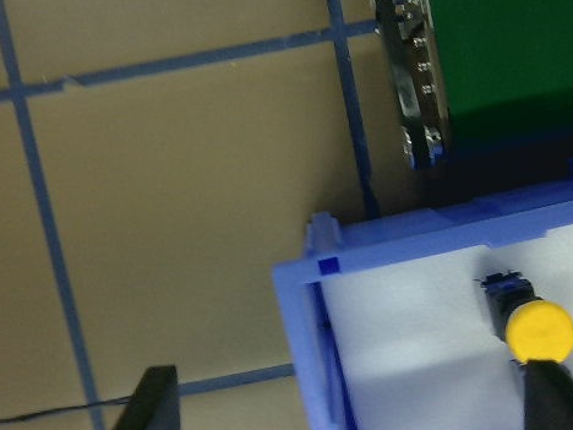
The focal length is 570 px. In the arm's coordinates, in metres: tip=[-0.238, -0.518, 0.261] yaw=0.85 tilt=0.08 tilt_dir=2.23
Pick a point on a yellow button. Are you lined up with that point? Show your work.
Yellow button: at (541, 330)
Going straight down, the gripper lands at: (327, 275)
Offset right in the picture ≈ 0.133 m
Offset up in the picture ≈ -0.050 m
Picture right, in the arm's axes = (cos(yaw), sin(yaw)) = (cos(0.85), sin(0.85)) = (0.660, 0.751)
Picture up, in the arm's axes = (-sin(yaw), cos(yaw)) = (-0.751, 0.660)
Move = offset right × picture right + offset up × picture up = 0.133 × (0.660, 0.751) + (-0.050) × (-0.751, 0.660) = (0.125, 0.067) m
New position = tip + move = (-0.238, -0.518) + (0.125, 0.067) = (-0.113, -0.451) m
Length of the move = √(0.125² + 0.067²) = 0.142 m
Lined up (within 0.02 m)? 0.142 ≥ 0.02, so no
